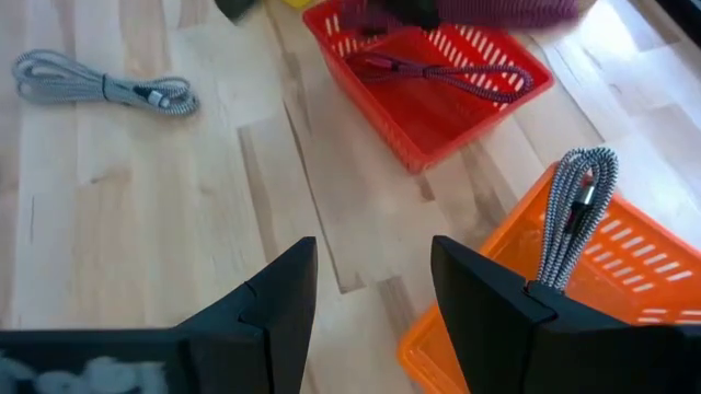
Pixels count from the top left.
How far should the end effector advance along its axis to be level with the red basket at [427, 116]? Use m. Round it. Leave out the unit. 0.20
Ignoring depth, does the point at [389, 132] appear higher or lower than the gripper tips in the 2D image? higher
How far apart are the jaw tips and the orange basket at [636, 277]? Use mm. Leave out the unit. 201
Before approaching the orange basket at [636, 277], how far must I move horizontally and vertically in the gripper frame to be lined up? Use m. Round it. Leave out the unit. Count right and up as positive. (0.17, -0.07)
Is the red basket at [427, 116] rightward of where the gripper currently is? yes
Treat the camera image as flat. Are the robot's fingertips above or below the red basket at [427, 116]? below
